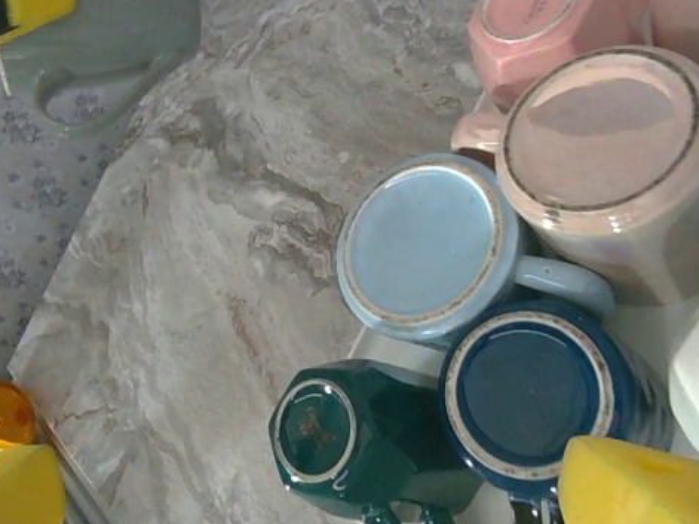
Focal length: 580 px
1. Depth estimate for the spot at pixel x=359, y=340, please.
Around 39.6 cm.
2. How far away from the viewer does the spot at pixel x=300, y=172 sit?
Looks like 49.8 cm.
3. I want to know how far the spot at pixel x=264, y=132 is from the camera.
Its depth is about 54.3 cm.
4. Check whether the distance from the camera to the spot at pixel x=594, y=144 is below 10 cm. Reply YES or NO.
NO
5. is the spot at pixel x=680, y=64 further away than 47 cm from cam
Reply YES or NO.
NO
